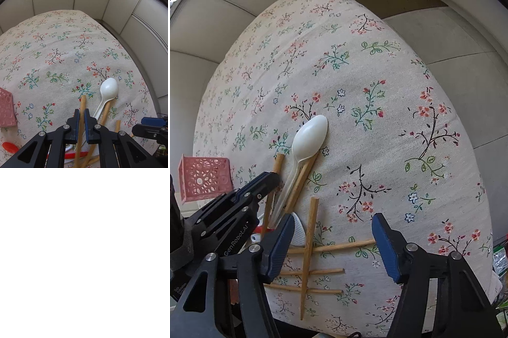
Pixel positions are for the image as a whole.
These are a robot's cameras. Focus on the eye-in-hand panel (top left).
How far is the spot at (104,123) from me, looking through this camera in cm? Answer in JSON.
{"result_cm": 12.8}
Which of the spot at (94,122) and the wooden chopstick at (82,102) is at the front, depth-wise? Answer in JSON.
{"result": "spot at (94,122)"}
Out of the white plastic spoon at (109,88) and the floral tablecloth at (56,51), which is closer in? Answer in JSON.
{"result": "white plastic spoon"}
What's the distance from my viewpoint to the spot at (114,45) in cm? Answer in JSON.
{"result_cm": 21.7}
Which of these two is further from the camera: the spot at (128,39), the spot at (22,57)? Answer in JSON.
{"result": "spot at (128,39)"}
Estimate the camera's range to the spot at (100,112). Measure in cm. Answer in JSON.
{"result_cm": 13.8}
